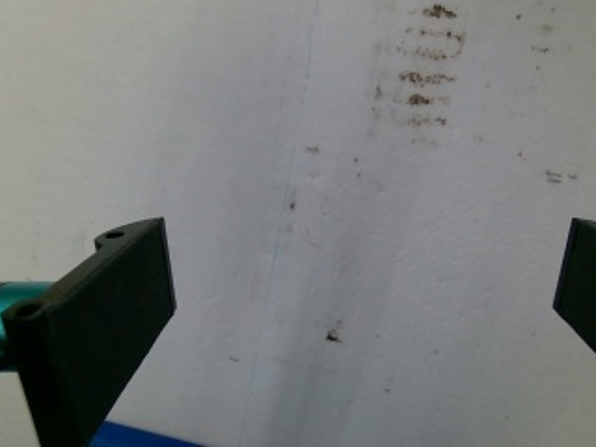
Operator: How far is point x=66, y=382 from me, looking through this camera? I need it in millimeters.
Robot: 63
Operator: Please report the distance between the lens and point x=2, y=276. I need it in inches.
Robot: 9.7
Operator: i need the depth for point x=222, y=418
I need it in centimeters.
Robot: 23.3
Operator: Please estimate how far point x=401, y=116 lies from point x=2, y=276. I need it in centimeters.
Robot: 24.5
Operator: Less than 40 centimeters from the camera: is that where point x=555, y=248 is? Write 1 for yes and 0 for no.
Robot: 1
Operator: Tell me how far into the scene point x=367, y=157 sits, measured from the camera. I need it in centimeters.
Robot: 21.0
